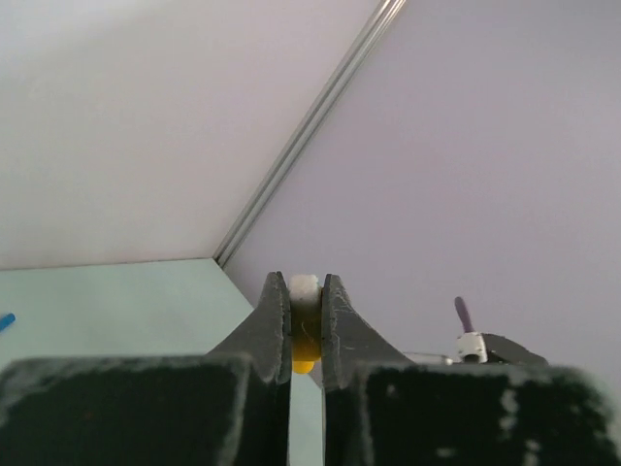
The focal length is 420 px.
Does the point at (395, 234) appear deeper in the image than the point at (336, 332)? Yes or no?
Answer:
Yes
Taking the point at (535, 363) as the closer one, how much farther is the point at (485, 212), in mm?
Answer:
363
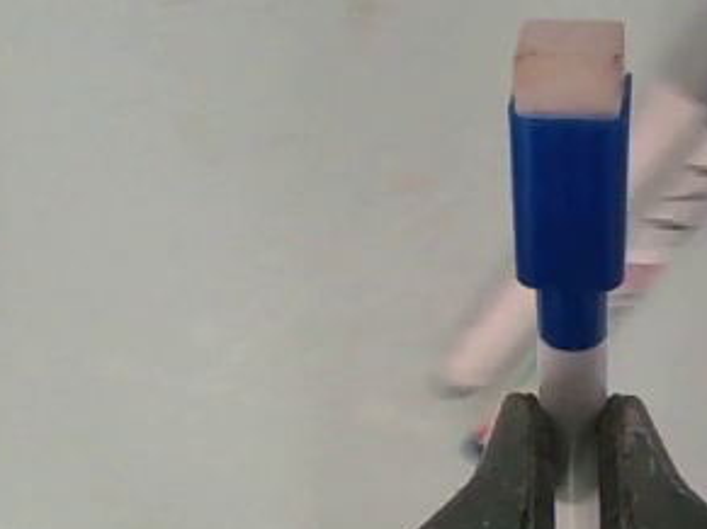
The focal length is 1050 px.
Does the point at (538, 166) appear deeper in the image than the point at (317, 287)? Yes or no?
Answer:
No
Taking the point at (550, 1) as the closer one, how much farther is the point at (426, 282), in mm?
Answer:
34
